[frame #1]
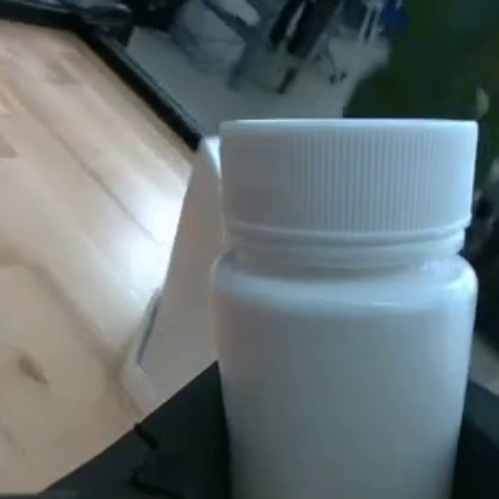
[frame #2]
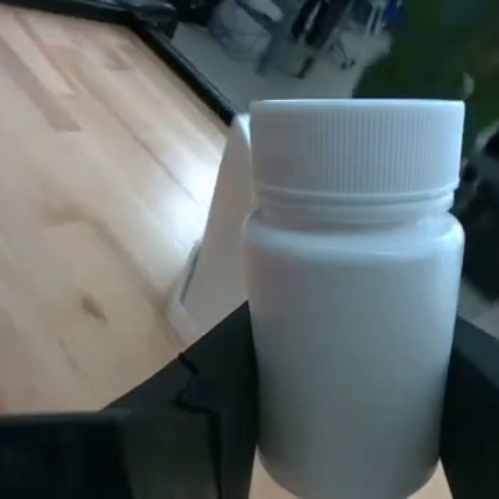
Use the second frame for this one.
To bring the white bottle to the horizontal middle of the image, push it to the left.
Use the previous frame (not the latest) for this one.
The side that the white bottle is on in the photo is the right.
